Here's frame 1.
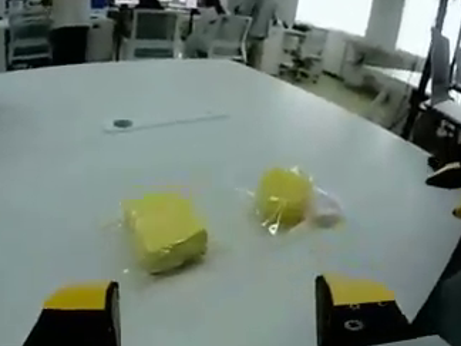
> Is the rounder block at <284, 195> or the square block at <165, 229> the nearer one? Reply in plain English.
The square block, by the look of it.
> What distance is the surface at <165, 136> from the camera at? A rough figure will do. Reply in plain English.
Maybe 581 millimetres.
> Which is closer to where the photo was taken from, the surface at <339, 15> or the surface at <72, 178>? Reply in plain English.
The surface at <72, 178>, by the look of it.
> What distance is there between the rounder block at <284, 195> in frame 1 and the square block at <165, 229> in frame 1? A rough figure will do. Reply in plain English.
171 millimetres
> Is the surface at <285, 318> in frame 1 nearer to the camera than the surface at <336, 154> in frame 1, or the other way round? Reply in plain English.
Should be the surface at <285, 318> in frame 1.
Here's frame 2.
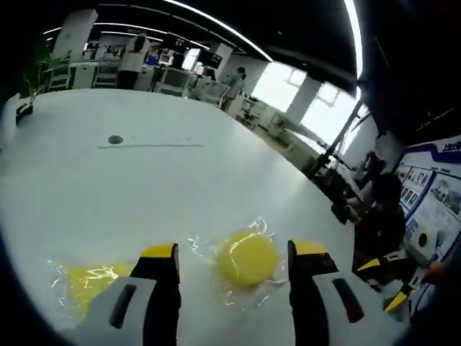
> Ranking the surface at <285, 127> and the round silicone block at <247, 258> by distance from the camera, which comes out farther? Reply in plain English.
The surface at <285, 127>, I'd say.
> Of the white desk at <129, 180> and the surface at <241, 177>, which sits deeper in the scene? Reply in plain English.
Probably the surface at <241, 177>.
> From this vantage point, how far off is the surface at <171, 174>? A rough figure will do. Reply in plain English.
About 285 millimetres from the camera.
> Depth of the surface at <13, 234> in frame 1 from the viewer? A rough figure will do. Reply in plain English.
Roughly 295 millimetres from the viewpoint.
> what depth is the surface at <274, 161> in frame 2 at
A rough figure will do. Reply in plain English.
Around 612 millimetres.
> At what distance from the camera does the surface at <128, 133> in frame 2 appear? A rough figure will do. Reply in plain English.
315 millimetres from the camera.
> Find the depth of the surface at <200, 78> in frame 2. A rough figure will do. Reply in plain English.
It's roughly 2895 millimetres from the lens.
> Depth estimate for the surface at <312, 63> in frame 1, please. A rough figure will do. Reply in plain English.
Roughly 4593 millimetres from the viewpoint.
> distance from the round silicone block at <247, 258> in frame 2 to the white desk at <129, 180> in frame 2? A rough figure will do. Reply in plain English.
About 222 millimetres.
